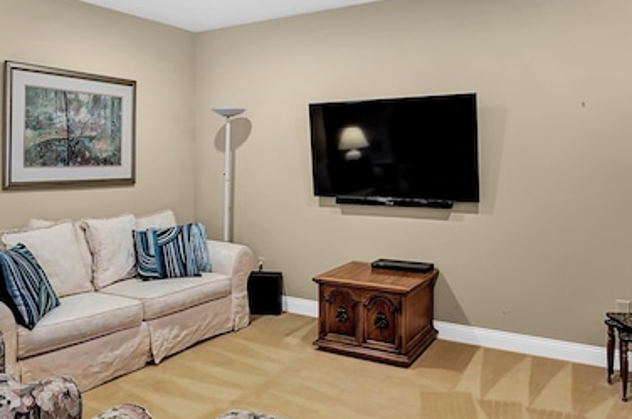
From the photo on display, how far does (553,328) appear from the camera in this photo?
400 centimetres

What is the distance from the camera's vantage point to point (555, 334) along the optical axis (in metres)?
4.00

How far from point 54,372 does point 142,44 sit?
2.92 meters

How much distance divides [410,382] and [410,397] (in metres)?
0.22

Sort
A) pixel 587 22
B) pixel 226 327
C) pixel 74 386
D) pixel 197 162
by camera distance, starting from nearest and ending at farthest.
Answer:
pixel 74 386 < pixel 587 22 < pixel 226 327 < pixel 197 162

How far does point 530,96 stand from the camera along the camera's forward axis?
3920 mm

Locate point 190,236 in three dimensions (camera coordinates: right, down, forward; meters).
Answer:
(-1.02, 0.21, 4.32)

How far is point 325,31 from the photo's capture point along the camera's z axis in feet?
15.1

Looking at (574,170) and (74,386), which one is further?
(574,170)

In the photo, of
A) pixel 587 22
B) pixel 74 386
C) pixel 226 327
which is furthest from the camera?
pixel 226 327

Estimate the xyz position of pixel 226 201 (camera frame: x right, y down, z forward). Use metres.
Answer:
(-0.86, -0.09, 5.05)

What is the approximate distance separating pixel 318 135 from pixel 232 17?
54.3 inches

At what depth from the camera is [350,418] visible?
3.07m

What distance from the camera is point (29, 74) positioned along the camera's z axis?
3763 millimetres

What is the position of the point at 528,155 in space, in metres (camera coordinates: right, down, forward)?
(1.50, -0.40, 3.96)

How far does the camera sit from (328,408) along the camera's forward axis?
3.19 meters

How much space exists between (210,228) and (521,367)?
2998 mm

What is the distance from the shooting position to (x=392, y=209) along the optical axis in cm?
449

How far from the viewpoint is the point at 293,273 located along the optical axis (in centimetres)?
498

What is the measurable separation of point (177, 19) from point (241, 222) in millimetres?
2019

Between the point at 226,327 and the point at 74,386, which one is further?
the point at 226,327

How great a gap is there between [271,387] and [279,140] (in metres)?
2.28

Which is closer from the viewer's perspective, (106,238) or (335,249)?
(106,238)
